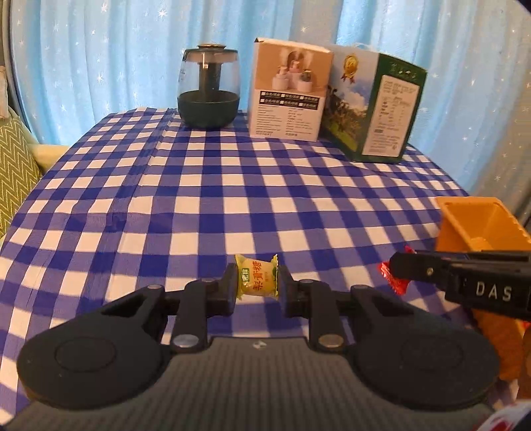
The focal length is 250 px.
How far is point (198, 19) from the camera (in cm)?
54.9
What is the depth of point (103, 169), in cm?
32.6
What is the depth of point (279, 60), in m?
0.372
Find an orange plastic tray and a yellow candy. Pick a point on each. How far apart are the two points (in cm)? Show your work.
Orange plastic tray: pixel (467, 223), depth: about 27.0 cm
Yellow candy: pixel (257, 276), depth: about 14.4 cm
Gap in the image plane: about 30.9 cm
Depth gap = 27.0 - 14.4 = 12.6 cm
Total distance = sqrt(gap in the image plane^2 + depth gap^2) = sqrt(30.9^2 + 12.6^2) = 33.4 cm
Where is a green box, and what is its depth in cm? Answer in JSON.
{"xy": [375, 90], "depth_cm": 34.0}
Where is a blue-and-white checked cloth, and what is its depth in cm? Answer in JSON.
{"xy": [152, 199], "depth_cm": 28.4}
